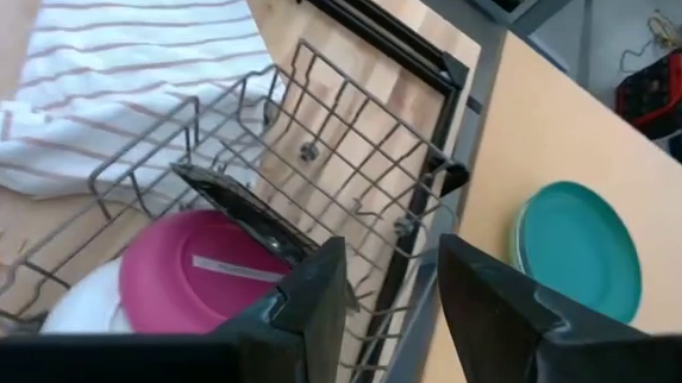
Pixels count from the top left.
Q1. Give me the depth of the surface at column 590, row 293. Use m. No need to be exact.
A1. 0.63 meters

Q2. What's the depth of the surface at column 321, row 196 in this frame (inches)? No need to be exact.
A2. 21 inches

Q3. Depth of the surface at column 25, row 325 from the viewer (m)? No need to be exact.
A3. 0.37 meters

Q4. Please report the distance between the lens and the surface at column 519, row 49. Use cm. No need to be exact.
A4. 88 centimeters

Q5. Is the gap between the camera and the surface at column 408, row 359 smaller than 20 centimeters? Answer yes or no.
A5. no

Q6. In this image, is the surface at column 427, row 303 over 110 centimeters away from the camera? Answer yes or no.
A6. no

